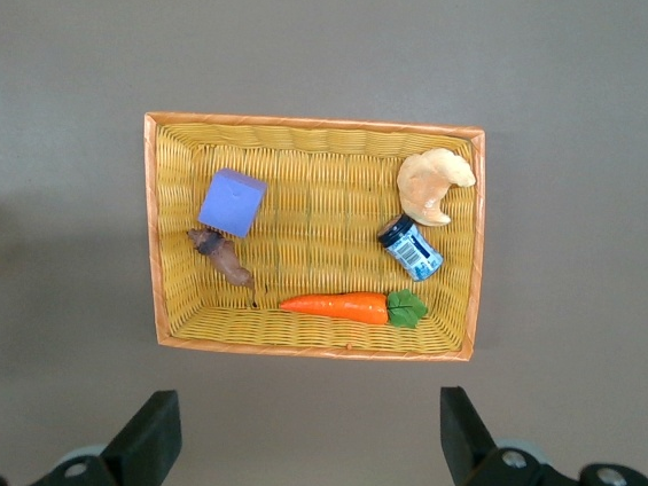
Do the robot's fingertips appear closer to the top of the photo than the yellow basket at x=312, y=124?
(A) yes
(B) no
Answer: (B) no
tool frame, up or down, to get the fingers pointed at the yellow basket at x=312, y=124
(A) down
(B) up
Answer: (B) up
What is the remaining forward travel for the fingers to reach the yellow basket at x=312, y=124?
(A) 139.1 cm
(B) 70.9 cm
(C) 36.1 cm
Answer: (C) 36.1 cm
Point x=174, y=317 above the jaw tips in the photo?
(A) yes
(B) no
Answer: (A) yes
